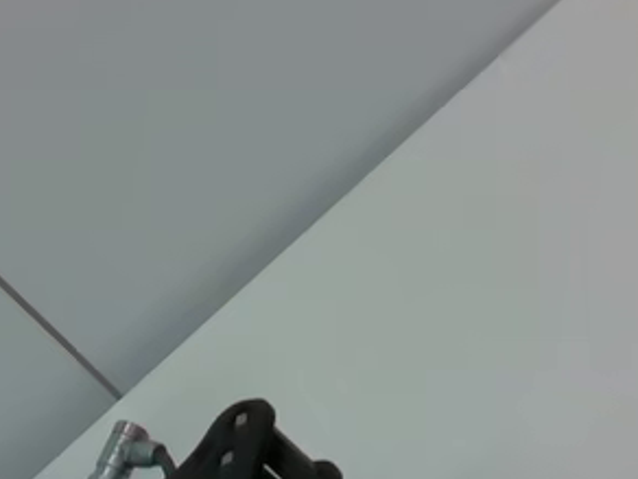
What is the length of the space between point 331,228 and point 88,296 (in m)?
0.140

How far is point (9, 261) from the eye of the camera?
70.2 cm

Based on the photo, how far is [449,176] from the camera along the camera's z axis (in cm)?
70.7

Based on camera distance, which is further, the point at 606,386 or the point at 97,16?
the point at 97,16

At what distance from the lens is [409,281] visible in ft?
2.169

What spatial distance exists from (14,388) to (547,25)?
359 millimetres

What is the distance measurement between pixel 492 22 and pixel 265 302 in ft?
0.684

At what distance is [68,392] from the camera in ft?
2.443

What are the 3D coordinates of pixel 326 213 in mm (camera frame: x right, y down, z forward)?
(4, -15, 753)

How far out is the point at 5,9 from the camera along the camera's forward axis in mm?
656

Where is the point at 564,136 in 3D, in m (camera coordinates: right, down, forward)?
(0.121, -0.050, 0.672)

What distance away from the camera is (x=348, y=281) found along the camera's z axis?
27.20 inches

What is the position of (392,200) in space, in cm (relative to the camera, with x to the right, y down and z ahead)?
(3.9, -2.1, 72.2)

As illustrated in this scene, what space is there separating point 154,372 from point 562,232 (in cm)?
24.6

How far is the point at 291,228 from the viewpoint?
30.23 inches

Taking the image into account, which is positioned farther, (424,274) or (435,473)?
(424,274)

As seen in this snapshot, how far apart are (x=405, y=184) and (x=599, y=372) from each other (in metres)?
0.210

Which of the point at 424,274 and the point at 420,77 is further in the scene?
the point at 420,77

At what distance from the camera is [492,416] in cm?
56.0

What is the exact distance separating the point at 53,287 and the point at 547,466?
31.2 cm

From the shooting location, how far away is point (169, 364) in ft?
2.404

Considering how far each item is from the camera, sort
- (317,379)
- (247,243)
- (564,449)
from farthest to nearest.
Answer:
1. (247,243)
2. (317,379)
3. (564,449)

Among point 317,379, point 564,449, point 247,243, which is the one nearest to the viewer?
point 564,449
